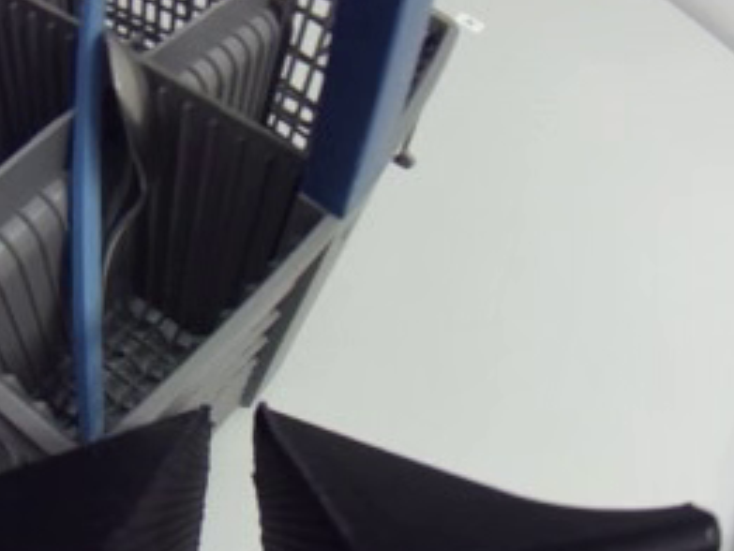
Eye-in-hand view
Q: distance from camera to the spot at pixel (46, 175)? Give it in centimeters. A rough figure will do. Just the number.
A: 14
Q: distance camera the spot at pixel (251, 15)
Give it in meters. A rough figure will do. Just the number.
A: 0.18
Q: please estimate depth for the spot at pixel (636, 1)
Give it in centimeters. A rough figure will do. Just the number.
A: 50
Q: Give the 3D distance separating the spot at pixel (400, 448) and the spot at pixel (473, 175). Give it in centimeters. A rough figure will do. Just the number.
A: 15
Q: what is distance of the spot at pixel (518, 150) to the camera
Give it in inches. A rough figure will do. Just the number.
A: 13
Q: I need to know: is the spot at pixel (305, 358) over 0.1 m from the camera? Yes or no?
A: Yes
